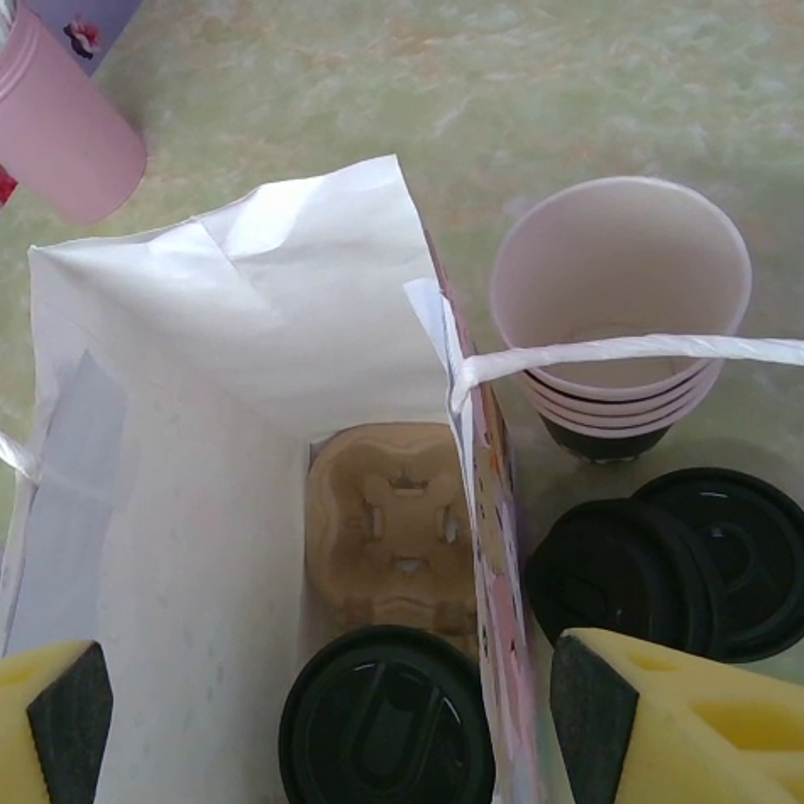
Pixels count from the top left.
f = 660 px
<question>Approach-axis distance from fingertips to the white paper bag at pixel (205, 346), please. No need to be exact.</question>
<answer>About 17 cm.</answer>
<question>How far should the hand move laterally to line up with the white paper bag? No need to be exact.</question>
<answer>4 cm to the left.</answer>
